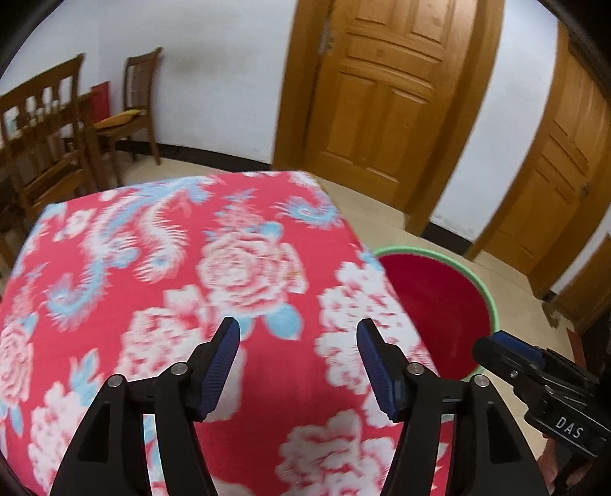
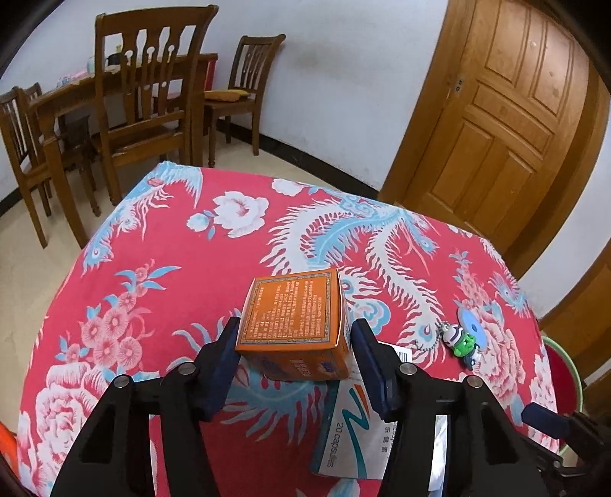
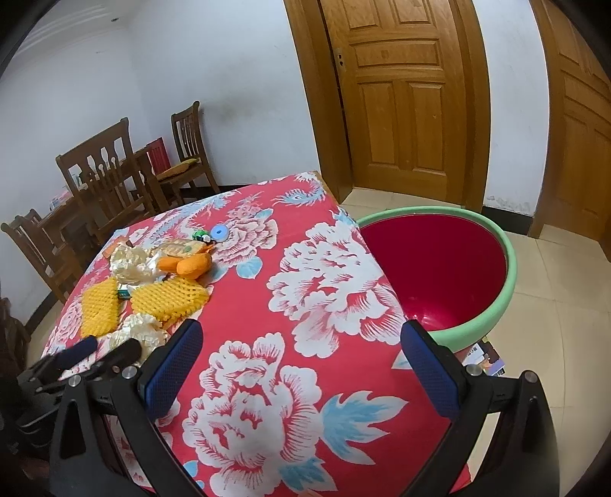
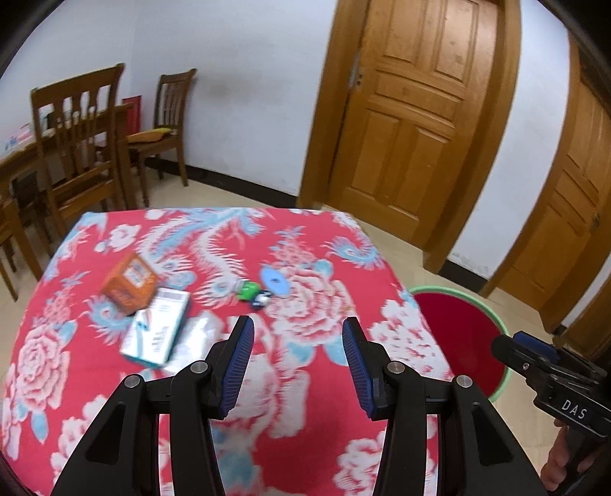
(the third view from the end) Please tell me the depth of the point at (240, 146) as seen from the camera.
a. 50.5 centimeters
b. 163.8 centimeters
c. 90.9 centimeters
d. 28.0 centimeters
b.
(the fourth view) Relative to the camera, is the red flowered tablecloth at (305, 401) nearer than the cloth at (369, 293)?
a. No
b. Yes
b.
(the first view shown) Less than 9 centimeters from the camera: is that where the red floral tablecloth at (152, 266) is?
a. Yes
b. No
b.
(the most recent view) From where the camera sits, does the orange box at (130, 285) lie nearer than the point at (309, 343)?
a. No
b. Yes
b.
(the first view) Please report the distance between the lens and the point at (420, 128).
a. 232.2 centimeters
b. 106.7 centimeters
b.
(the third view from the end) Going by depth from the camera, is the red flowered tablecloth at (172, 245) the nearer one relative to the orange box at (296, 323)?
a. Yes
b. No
b.
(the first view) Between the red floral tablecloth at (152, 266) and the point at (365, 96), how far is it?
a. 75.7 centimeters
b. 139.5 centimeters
b.
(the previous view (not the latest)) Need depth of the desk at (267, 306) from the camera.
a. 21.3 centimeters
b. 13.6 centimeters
a.
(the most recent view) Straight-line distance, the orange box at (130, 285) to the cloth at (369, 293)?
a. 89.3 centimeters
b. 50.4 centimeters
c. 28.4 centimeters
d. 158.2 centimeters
c.
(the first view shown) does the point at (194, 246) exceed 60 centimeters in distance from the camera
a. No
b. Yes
a.
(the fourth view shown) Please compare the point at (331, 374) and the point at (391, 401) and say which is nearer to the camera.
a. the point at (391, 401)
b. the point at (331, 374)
a.
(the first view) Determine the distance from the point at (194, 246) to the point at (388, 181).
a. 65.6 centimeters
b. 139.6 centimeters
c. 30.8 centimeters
b.
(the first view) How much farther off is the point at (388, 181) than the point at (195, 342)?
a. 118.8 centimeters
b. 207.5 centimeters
a.
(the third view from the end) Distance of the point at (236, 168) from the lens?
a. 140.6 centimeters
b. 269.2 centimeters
a.
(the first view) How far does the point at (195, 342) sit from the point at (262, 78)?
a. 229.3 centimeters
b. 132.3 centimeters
b.
